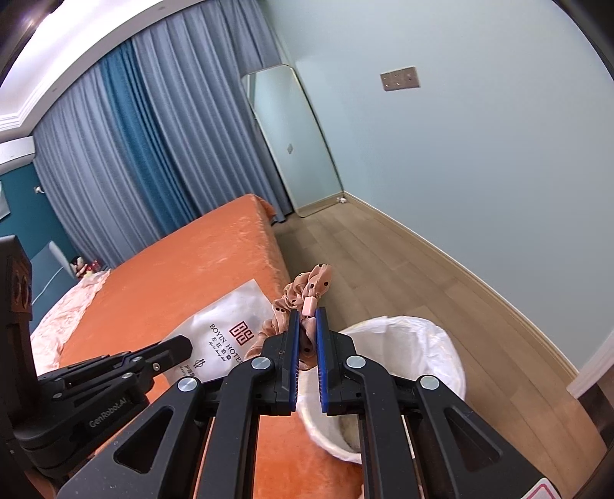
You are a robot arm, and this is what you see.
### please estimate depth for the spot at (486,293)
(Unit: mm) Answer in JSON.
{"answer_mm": 822}

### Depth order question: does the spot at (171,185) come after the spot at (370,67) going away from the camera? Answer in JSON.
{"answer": true}

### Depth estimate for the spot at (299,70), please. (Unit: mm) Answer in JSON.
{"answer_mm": 1604}

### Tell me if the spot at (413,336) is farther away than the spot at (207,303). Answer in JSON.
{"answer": false}

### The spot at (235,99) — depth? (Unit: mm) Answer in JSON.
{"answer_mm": 1601}

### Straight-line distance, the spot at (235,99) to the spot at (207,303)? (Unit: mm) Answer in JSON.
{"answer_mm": 1756}

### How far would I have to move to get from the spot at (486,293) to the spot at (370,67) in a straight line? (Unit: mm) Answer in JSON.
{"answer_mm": 1190}

